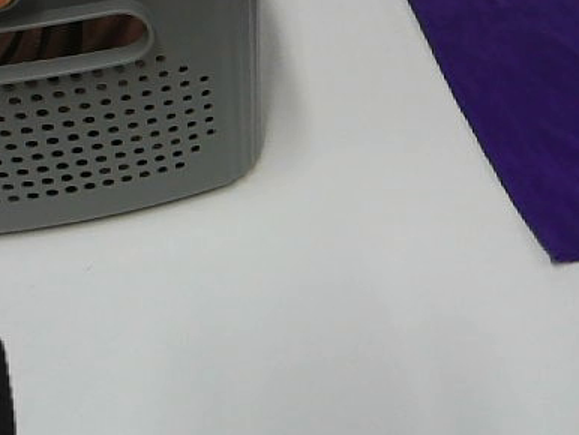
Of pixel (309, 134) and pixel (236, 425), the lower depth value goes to pixel (236, 425).
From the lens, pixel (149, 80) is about 37.0 cm away.
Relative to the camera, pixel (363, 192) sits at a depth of 45.7 cm.
